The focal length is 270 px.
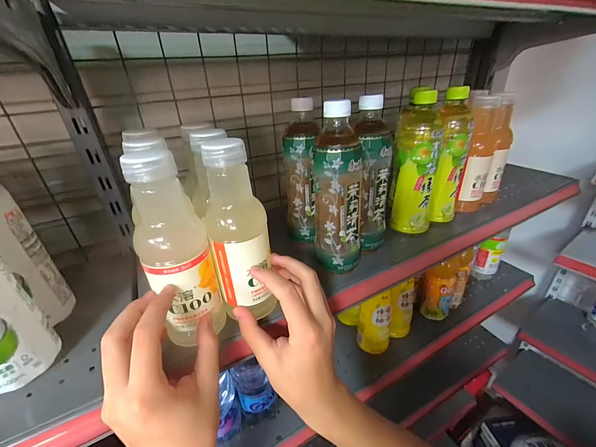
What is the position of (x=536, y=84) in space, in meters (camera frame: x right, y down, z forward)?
(0.907, -0.530, 1.044)

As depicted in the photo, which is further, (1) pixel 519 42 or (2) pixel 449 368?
(2) pixel 449 368

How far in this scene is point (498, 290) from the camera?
0.72 metres

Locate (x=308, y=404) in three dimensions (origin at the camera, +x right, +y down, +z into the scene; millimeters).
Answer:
(10, 172, 261)

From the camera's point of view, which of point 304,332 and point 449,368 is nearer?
point 304,332

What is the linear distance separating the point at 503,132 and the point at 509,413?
1.38 m

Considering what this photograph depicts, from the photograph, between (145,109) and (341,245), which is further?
(145,109)

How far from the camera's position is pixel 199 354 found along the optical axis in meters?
0.25

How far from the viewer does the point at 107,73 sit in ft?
1.44

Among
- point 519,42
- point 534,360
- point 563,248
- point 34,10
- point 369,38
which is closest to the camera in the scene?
point 34,10

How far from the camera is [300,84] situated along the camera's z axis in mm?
518

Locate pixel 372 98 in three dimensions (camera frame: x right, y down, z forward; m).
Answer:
(0.093, -0.156, 0.343)

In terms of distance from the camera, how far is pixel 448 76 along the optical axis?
0.70 meters

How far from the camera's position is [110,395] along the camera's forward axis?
202 millimetres

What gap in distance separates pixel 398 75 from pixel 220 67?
1.277 ft

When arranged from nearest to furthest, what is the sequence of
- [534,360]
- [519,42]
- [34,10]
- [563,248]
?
[34,10], [519,42], [563,248], [534,360]

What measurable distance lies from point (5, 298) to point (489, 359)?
1269 mm

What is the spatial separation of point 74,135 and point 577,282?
1.45 m

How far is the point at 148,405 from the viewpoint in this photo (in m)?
0.20

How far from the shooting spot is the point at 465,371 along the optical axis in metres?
1.05

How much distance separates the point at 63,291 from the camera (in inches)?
13.16

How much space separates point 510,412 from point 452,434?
27.5cm

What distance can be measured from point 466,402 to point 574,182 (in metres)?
1.01
